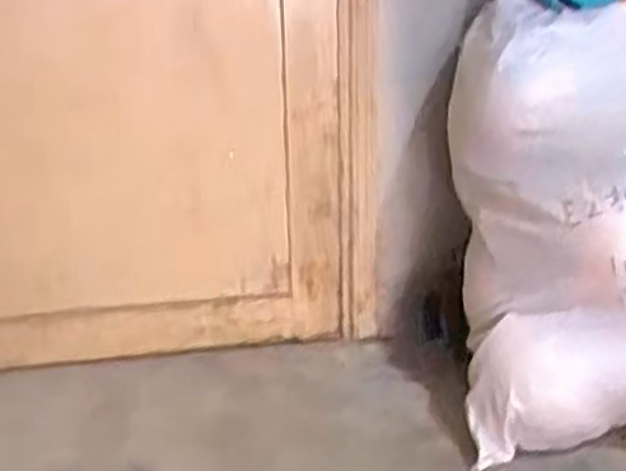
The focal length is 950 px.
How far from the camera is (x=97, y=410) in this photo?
169.7 centimetres

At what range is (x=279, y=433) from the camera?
5.466 ft

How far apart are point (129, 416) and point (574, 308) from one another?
0.793 m

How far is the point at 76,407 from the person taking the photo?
1.710 meters

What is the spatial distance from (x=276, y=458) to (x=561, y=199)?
2.077 ft

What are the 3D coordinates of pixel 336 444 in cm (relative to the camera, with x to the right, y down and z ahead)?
(4.0, 35.7, 161.3)

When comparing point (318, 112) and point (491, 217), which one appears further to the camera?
point (318, 112)

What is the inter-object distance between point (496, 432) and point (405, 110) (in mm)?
821

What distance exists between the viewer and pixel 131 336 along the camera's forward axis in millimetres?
2062

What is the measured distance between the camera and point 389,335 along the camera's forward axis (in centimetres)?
209.3

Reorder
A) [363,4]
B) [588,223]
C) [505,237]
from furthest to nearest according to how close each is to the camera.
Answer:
[363,4]
[505,237]
[588,223]

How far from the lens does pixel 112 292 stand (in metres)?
2.043

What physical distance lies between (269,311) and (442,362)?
16.12 inches

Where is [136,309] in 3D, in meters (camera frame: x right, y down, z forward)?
(-0.380, 0.161, 2.068)

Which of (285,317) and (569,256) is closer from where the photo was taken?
(569,256)

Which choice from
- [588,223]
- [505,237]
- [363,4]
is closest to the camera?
[588,223]

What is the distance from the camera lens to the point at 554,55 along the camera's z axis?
1624mm

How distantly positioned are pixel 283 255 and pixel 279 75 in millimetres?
405

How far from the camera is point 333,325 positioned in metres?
2.124

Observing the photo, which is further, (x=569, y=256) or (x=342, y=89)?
(x=342, y=89)

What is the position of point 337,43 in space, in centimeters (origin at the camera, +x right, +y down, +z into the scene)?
(5.5, -42.3, 211.9)

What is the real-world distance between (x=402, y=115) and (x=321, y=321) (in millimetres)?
493

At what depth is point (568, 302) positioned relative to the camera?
1517 mm
